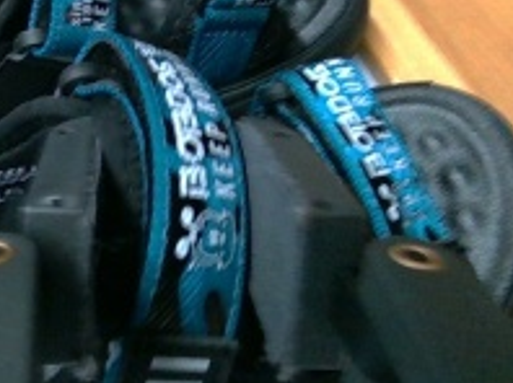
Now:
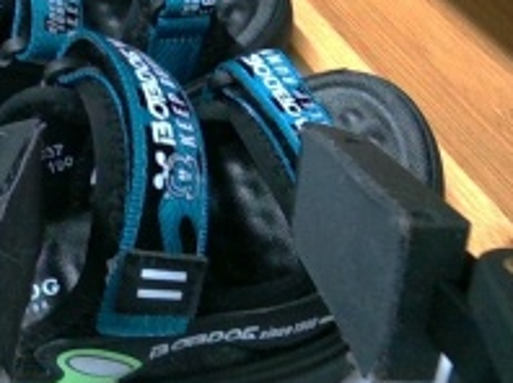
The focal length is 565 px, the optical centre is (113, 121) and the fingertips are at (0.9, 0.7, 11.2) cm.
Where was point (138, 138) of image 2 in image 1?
[161, 189]
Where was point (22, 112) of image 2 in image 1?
[31, 124]
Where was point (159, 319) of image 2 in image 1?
out of view
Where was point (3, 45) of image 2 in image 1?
[18, 36]
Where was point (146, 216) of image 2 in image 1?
[162, 291]
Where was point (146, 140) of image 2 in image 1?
[171, 193]
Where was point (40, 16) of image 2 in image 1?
[61, 6]
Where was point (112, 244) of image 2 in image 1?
[122, 318]
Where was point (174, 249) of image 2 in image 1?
[196, 331]
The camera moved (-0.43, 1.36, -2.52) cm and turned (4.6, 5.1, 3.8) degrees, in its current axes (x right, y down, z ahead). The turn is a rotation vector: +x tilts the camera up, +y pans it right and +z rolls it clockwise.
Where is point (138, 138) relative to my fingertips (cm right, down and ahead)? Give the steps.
Same point in image 1: (161, 189)
Lens distortion: small
Without the rotation = (161, 189) rotated by (-4.6, -5.1, -3.8) degrees = (117, 233)
Disparity in y = 233 − 138 = 95 px
Pixels from centre = 233 − 121 = 112 px
Depth = (focal length × move down − pixels from centre × move ahead) ÷ disparity = (565 × 1.36 − 112 × (-2.52)) ÷ 95 = (768.4 − (-282.24)) ÷ 95 = 1050.64 ÷ 95 = 11.1 cm
Right of the camera = (x − centre x) × depth ÷ focal length = (138 − 113) × 11.1 ÷ 565 = 0.5 cm
Down from the camera = (y − centre y) × depth ÷ focal length = (138 − 121) × 11.1 ÷ 565 = 0.3 cm
Offset = (right, down, depth) − fingertips = (0.5, 0.3, 11.1) − (0.9, 0.7, 11.2) = (-0.4, -0.4, -0.1) cm
If I closed now, would that point be between the fingertips? yes
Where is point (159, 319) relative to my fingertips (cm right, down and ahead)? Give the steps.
Same point in image 1: out of view, so can't triangulate
Depth by eye ≈ 11.3 cm
Right of the camera = (x − centre x) × depth ÷ focal length = (159 − 113) × 11.3 ÷ 565 = 0.9 cm
Down from the camera = (y − centre y) × depth ÷ focal length = (319 − 121) × 11.3 ÷ 565 = 4.0 cm
Offset = (right, down, depth) − fingertips = (0.9, 4.0, 11.3) − (0.9, 0.7, 11.2) = (0.0, 3.3, 0.1) cm
If I closed now, would that point be between the fingertips? no
